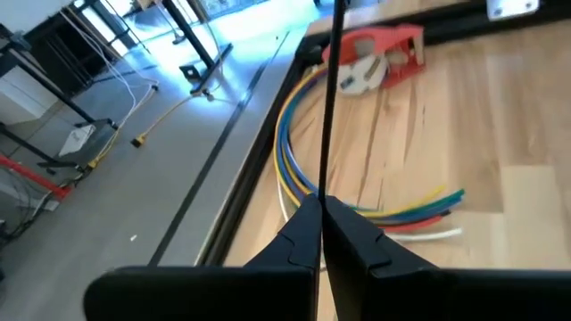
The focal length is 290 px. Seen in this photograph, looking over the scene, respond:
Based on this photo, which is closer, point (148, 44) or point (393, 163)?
point (393, 163)

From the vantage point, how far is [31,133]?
11.424 ft

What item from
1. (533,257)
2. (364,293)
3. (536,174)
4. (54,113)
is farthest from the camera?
(54,113)

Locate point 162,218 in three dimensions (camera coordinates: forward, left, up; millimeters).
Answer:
(1729, 754, -329)

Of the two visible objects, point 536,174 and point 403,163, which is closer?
point 536,174

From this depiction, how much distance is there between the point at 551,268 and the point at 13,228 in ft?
10.932

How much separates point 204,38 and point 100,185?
1.915 m

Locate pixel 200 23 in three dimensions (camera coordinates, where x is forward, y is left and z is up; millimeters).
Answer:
(3506, 1073, 1710)

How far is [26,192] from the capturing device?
2.467 m

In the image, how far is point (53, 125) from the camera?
131.55 inches

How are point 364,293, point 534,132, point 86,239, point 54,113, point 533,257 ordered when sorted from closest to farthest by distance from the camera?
point 364,293
point 533,257
point 534,132
point 86,239
point 54,113

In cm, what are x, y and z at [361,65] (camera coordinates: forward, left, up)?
(39.1, -10.0, 13.3)

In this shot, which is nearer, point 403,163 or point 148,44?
point 403,163

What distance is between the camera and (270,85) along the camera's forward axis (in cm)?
222.7

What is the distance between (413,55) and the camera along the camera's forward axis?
0.404 meters

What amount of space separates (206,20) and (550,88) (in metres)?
3.828

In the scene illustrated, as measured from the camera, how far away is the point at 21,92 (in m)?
3.539

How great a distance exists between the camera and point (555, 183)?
0.250 m

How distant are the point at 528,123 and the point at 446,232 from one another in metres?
0.151

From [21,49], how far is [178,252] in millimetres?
2117

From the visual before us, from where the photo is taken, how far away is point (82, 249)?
6.083 ft

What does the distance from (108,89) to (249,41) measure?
6.923ft

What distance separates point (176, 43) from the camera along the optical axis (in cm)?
376.1
